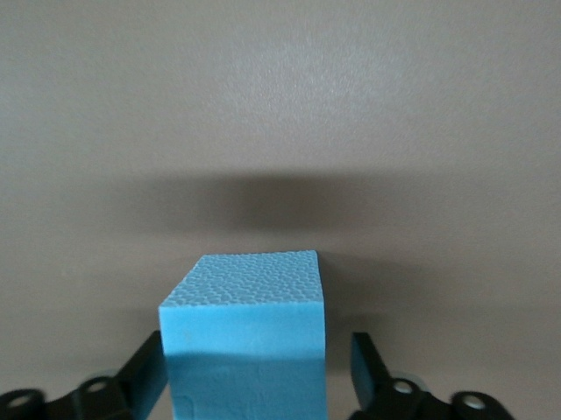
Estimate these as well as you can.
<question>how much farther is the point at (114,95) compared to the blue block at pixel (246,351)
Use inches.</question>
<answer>It's 1.3 in deeper.</answer>
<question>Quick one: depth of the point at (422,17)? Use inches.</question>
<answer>Maybe 5.4 in.</answer>
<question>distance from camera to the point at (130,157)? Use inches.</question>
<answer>That's 6.1 in.</answer>
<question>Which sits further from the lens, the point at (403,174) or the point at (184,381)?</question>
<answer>The point at (403,174).</answer>
